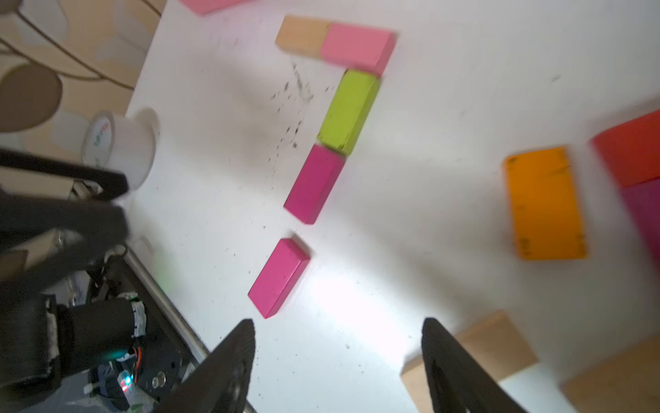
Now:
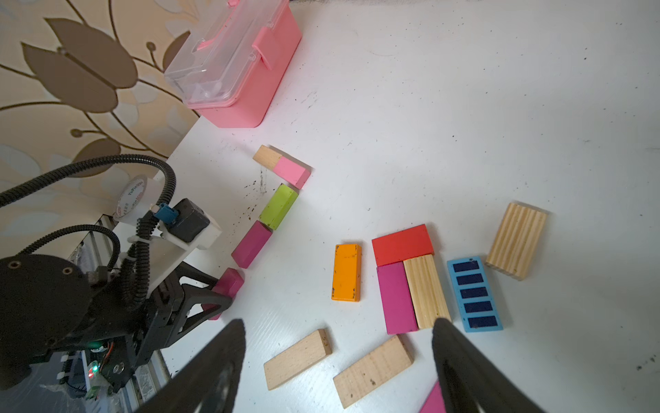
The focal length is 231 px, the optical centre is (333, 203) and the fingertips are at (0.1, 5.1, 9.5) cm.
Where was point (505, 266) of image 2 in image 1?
out of view
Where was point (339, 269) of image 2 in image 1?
[529, 202]
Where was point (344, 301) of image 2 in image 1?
[560, 260]
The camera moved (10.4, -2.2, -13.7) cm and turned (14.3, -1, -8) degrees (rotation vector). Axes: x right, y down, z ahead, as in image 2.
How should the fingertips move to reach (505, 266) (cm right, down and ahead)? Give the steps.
Same point in image 1: out of view, so can't triangulate
Estimated depth ≈ 20.6 cm
Right of the camera ≈ 15.4 cm
Down from the camera ≈ 5.2 cm
From the fingertips = (right, down, depth) - fingertips = (15.4, 5.2, 20.6) - (0.1, 5.1, 9.5) = (15.3, 0.1, 11.1) cm
Between the fingers? no
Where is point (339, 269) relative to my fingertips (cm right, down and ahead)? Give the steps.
Same point in image 1: (529, 202)
Lens distortion: small
With the camera's turn undone = (529, 202) rotated by (-14.3, 1, 8) degrees = (539, 291)
Parallax in x = 539 - 339 = 200 px
Pixels from centre = 539 - 333 = 206 px
Depth = (focal length · move right - pixels from centre · move ahead) / parallax = (231 · 10.4 - 206 · (-13.7)) / 200 = (2402.4 - (-2822.2)) / 200 = 5224.6 / 200 = 26.1 cm
Right of the camera ≈ 0.7 cm
Down from the camera ≈ 7.0 cm
From the fingertips = (right, down, depth) - fingertips = (0.7, 7.0, 26.1) - (0.1, 5.1, 9.5) = (0.6, 1.9, 16.6) cm
Between the fingers? no
